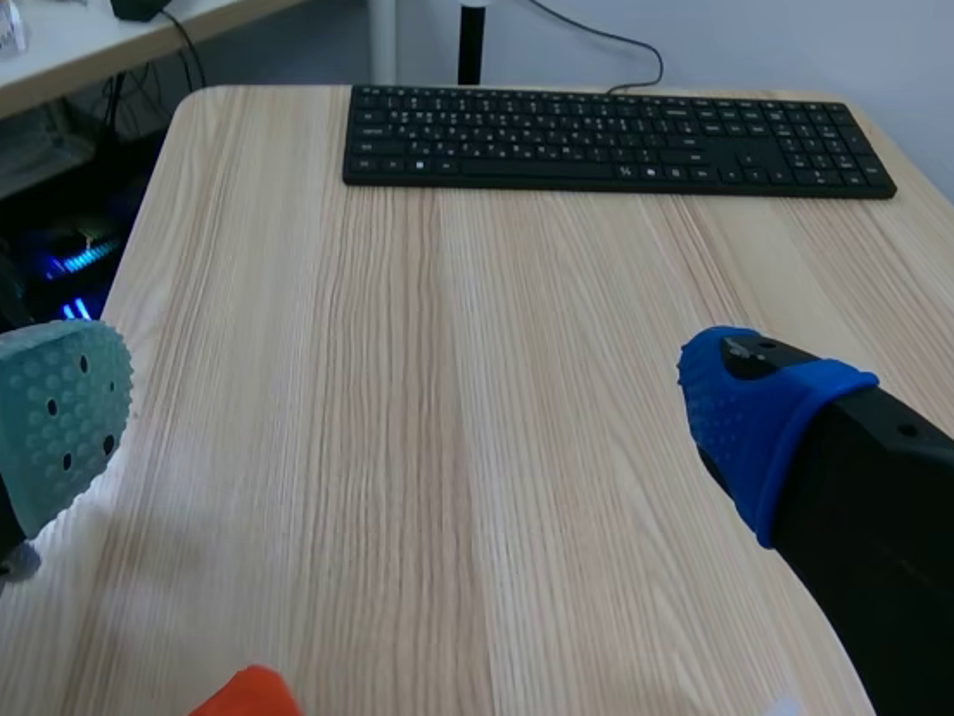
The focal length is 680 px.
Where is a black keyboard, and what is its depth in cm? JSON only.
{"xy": [460, 139], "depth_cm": 50.1}
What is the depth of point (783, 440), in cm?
9.0
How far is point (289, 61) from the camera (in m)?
0.90
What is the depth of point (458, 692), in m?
0.26
